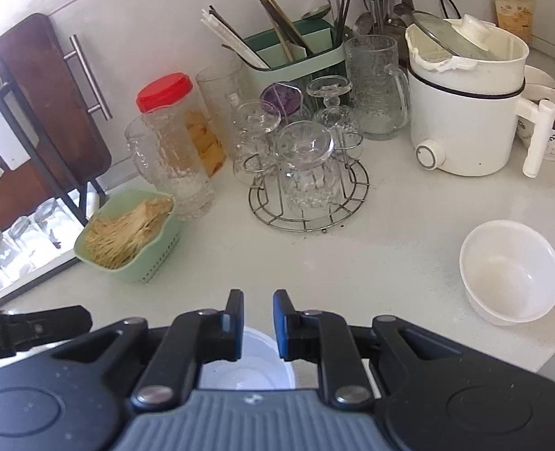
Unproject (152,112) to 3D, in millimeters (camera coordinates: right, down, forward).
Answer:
(-181, -165, 447)

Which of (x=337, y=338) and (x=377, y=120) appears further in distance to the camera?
(x=377, y=120)

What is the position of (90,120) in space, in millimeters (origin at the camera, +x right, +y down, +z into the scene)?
(-285, -162, 440)

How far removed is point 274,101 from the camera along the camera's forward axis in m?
0.399

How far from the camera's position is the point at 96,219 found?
0.438 m

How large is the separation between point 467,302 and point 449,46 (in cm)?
27.6

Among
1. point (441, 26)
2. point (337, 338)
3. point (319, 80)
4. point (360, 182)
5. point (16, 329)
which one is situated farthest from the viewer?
point (360, 182)

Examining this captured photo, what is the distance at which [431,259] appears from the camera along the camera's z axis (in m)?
0.347

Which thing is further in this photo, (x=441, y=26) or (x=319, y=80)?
(x=319, y=80)

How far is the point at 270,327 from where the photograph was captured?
13.33 inches

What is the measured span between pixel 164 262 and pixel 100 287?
0.106 metres

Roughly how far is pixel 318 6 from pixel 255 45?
146 millimetres

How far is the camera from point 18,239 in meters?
0.444

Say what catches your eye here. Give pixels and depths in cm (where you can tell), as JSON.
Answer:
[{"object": "glass rack", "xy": [308, 224]}, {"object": "cooker", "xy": [472, 118], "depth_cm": 34.0}]

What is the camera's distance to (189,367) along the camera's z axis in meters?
0.069

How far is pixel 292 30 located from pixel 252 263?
13.46 inches

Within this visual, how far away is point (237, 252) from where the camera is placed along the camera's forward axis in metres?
0.418

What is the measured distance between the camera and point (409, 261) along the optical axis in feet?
1.159
